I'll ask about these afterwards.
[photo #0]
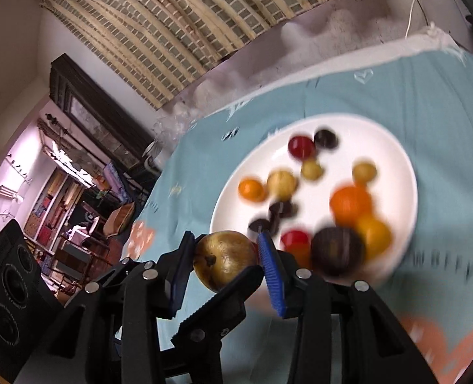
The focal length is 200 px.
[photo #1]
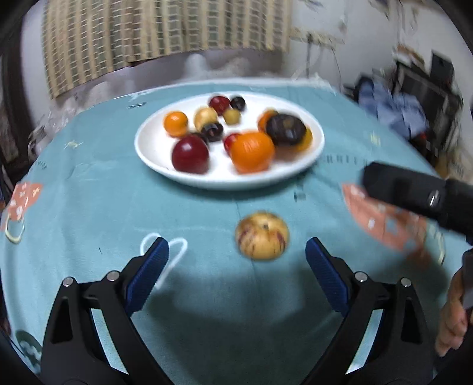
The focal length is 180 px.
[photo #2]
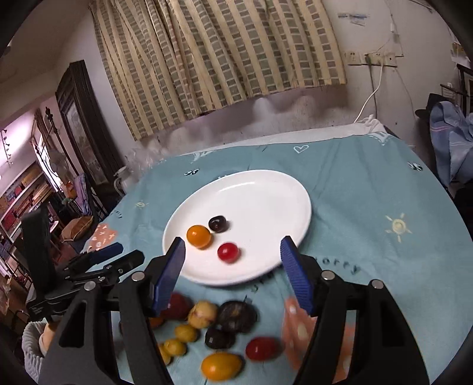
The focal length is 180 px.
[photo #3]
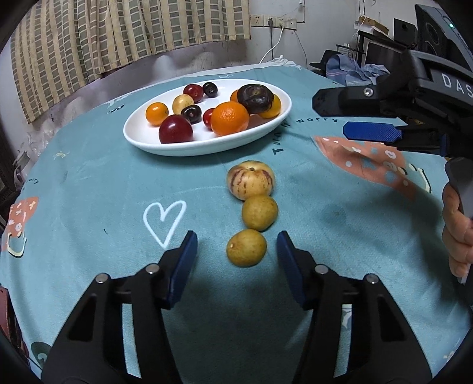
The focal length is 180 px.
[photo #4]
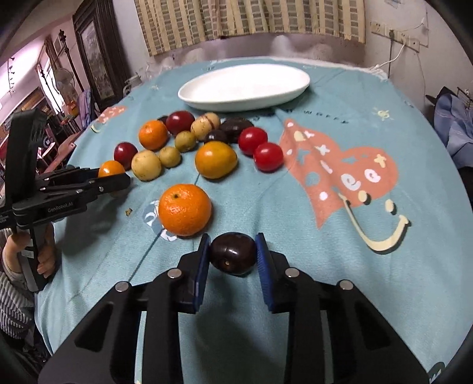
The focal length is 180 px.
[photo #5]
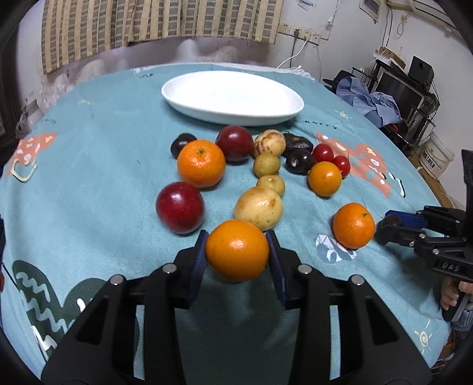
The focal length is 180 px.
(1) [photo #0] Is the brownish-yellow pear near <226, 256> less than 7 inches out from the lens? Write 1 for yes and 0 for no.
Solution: 1
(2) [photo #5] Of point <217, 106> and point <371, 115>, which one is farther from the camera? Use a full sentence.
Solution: Between point <371, 115> and point <217, 106>, the object deeper in the scene is point <371, 115>.
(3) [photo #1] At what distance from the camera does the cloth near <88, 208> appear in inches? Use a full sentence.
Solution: The distance from the camera to the cloth near <88, 208> comes out to 6.3 inches.
